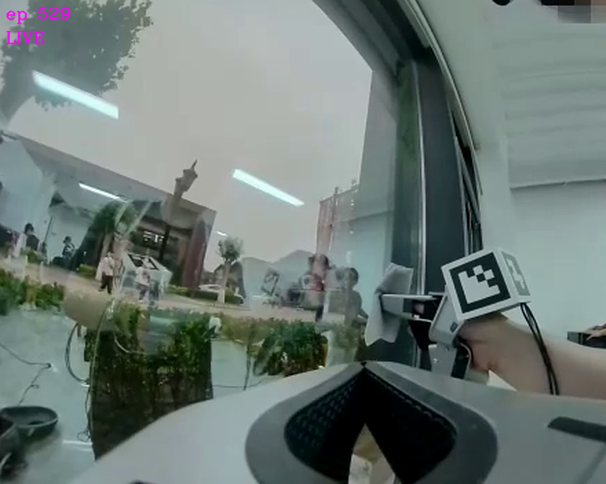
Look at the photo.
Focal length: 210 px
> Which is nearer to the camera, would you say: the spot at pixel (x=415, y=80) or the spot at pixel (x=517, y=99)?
The spot at pixel (x=415, y=80)
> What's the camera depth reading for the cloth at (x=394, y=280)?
Around 28.2 cm
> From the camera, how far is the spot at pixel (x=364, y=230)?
Around 61.9 cm
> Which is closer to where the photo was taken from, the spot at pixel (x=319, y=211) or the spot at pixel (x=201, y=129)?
The spot at pixel (x=201, y=129)
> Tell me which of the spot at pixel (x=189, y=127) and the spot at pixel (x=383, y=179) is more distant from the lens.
The spot at pixel (x=383, y=179)
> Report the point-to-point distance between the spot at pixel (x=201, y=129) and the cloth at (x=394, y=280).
Around 47.0 cm
